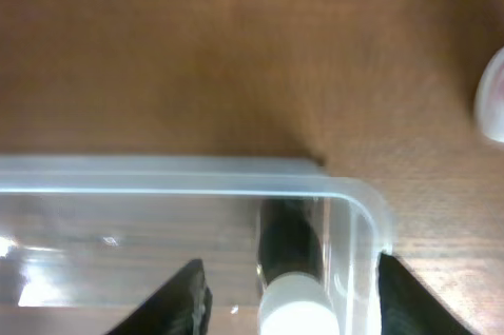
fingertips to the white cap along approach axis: 0.6 in
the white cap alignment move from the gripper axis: 0.3 in right; 1.4 in down
